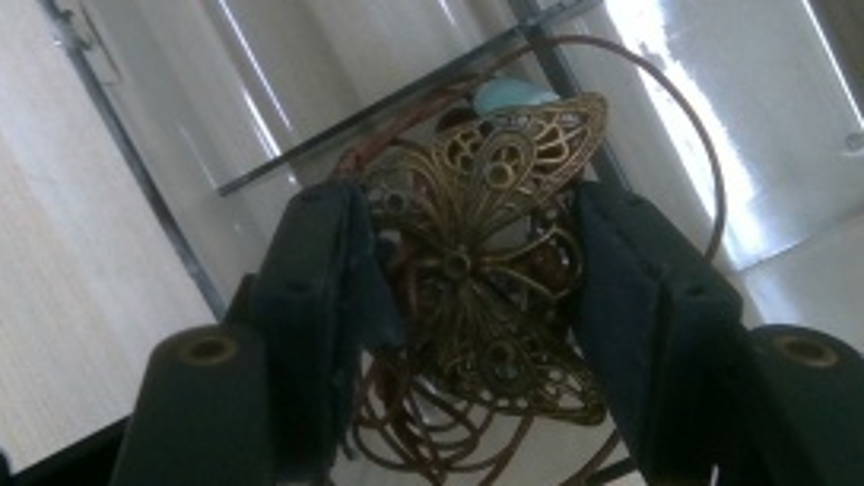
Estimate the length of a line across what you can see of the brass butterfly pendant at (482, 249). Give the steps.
Actual span ≈ 4.1 cm
Endpoints: (481, 403), (484, 118)
Span in the image = √((484 − 481)² + (403 − 118)²) = 285 px
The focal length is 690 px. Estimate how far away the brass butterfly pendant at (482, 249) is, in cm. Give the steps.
Distance = focal length × actual span ÷ span in the image = 690 × 4.1 ÷ 285 = 9.9 cm
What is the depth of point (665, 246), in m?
0.081
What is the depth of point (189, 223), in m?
0.146
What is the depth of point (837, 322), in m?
0.140
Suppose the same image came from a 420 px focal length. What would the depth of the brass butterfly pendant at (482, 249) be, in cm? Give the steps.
Distance = focal length × actual span ÷ span in the image = 420 × 4.1 ÷ 285 = 6.0 cm
